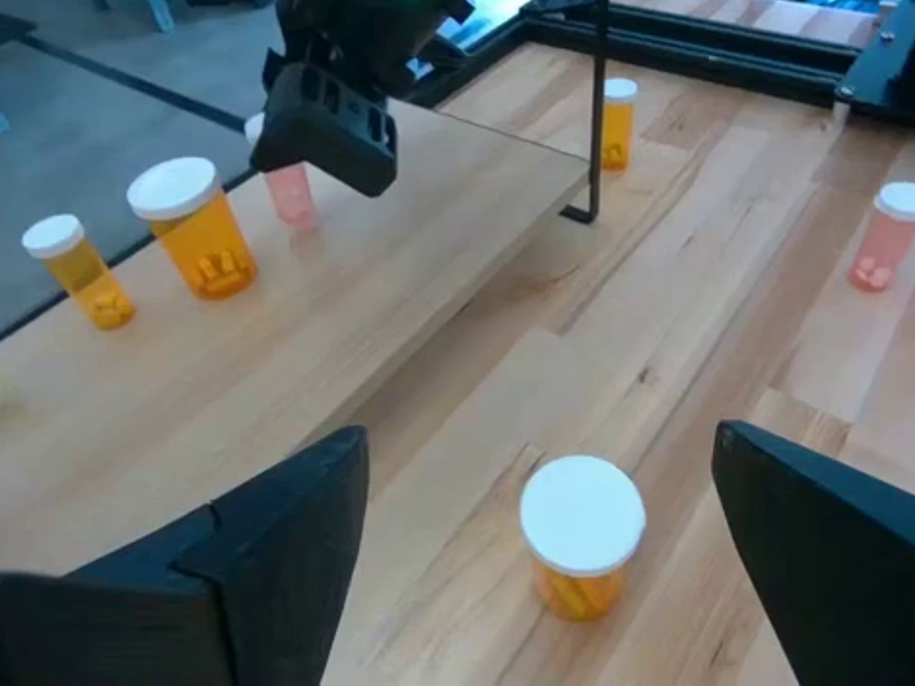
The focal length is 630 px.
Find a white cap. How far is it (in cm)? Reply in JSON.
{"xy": [581, 508], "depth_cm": 23.0}
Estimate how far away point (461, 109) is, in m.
0.558
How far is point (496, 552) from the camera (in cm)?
29.0
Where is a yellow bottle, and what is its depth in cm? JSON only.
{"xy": [55, 240], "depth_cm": 30.4}
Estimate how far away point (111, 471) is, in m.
0.286
